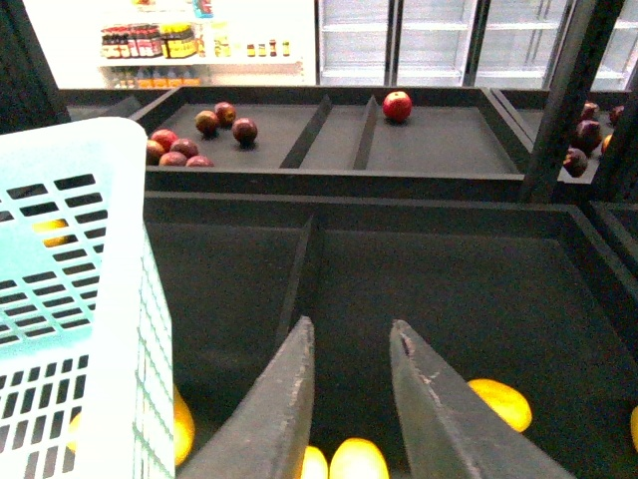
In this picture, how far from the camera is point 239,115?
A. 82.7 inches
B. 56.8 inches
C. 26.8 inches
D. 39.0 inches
B.
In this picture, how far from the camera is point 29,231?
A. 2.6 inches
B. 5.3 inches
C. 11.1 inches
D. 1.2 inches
C.
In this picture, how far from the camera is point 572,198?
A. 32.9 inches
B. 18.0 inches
A.
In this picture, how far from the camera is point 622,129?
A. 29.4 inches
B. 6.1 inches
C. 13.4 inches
A.
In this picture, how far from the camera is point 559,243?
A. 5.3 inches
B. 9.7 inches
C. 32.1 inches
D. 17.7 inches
C.
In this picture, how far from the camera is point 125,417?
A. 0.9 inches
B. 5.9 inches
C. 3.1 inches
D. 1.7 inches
B.
